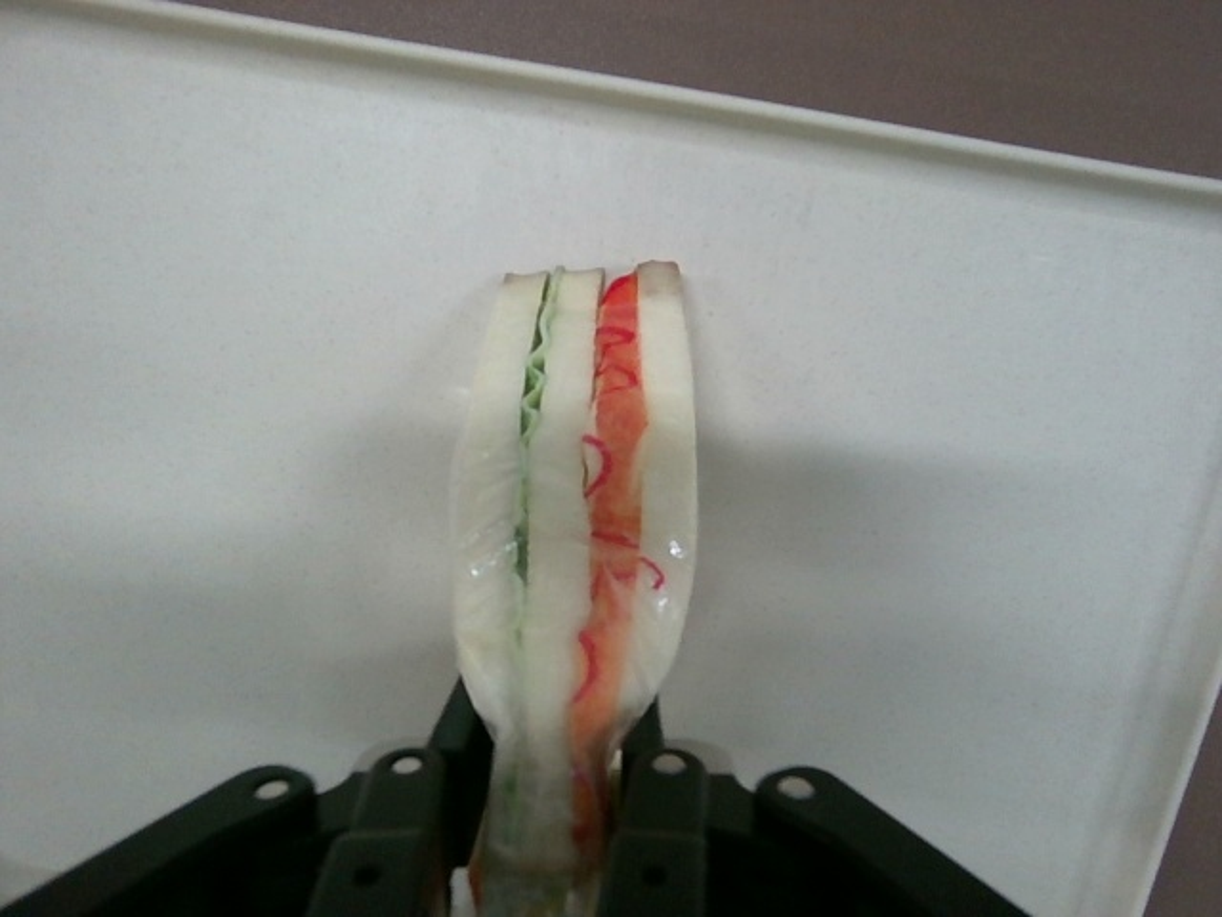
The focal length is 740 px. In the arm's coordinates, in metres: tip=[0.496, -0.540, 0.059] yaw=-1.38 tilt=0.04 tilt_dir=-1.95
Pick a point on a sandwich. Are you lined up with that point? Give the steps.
Sandwich: pixel (577, 574)
Where the gripper would land: (561, 705)
Gap right in the picture: about 0.005 m
Gap up in the picture: about 0.037 m
Picture right, in the arm's axes = (cos(yaw), sin(yaw)) = (cos(-1.38), sin(-1.38)) = (0.190, -0.982)
Picture up, in the arm's axes = (-sin(yaw), cos(yaw)) = (0.982, 0.190)
Move = gap right * picture right + gap up * picture up = 0.005 * (0.190, -0.982) + 0.037 * (0.982, 0.190) = (0.037, 0.002) m
Goal = tip + move = (0.496, -0.540) + (0.037, 0.002) = (0.533, -0.538) m
Length of the move = sqrt(0.037^2 + 0.002^2) = 0.037 m
Lined up (within 0.02 m)? 0.037 >= 0.02, so no
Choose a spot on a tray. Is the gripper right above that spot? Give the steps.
Tray: pixel (953, 480)
Where the gripper would land: (561, 705)
Gap right in the picture: about 0.111 m
Gap up in the picture: about 0.038 m
Picture right, in the arm's axes = (cos(yaw), sin(yaw)) = (cos(-1.38), sin(-1.38)) = (0.190, -0.982)
Picture up, in the arm's axes = (-sin(yaw), cos(yaw)) = (0.982, 0.190)
Move = gap right * picture right + gap up * picture up = 0.111 * (0.190, -0.982) + 0.038 * (0.982, 0.190) = (0.058, -0.102) m
Goal = tip + move = (0.496, -0.540) + (0.058, -0.102) = (0.554, -0.642) m
Length of the move = sqrt(0.058^2 + (-0.102)^2) = 0.117 m
Lined up (within 0.02 m)? 0.117 >= 0.02, so no
